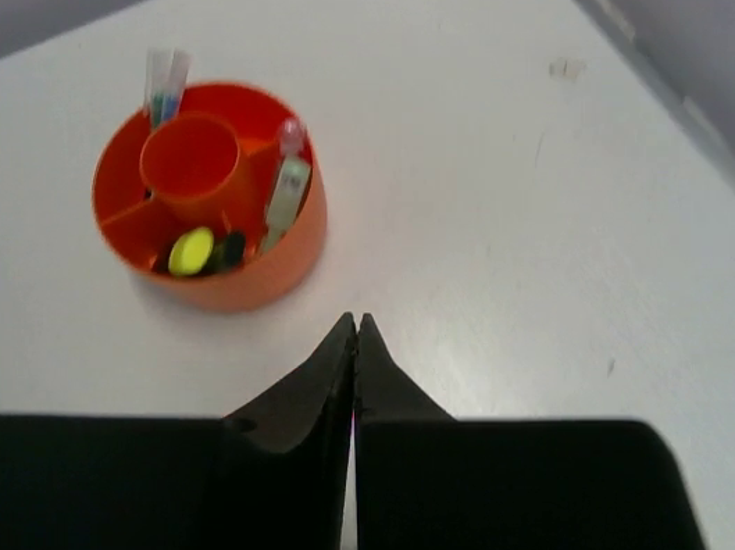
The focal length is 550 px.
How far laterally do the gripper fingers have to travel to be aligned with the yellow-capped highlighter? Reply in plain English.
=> It's 4.1 in left.
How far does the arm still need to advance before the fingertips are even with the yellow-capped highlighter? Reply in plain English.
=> That'd be 4.9 in.
